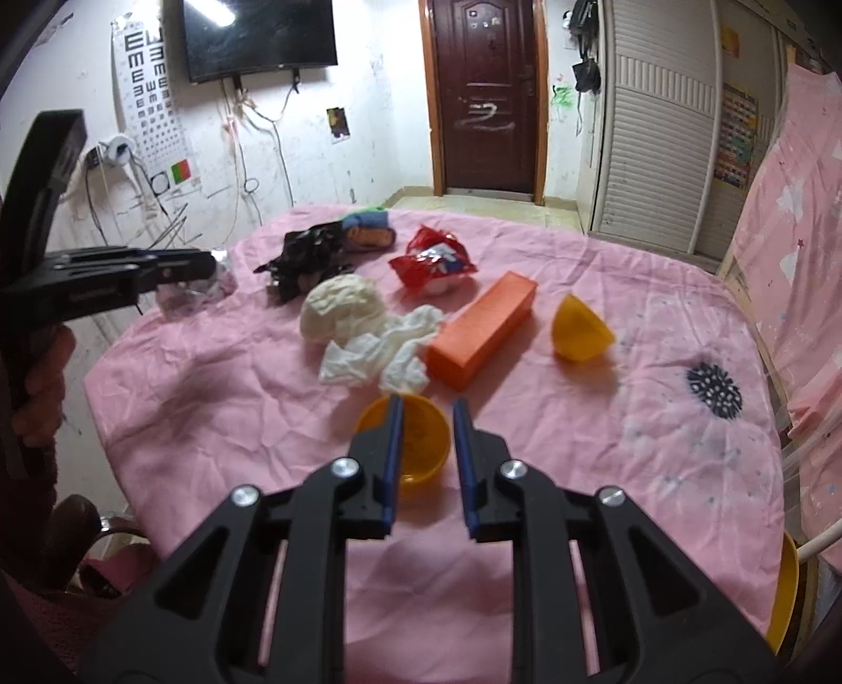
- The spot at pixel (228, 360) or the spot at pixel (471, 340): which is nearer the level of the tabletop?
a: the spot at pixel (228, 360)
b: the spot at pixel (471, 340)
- a
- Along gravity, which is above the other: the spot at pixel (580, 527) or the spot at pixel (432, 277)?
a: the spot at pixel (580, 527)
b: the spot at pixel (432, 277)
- a
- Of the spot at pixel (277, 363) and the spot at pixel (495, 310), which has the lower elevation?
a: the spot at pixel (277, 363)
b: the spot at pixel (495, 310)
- a
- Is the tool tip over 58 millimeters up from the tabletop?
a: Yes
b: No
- b
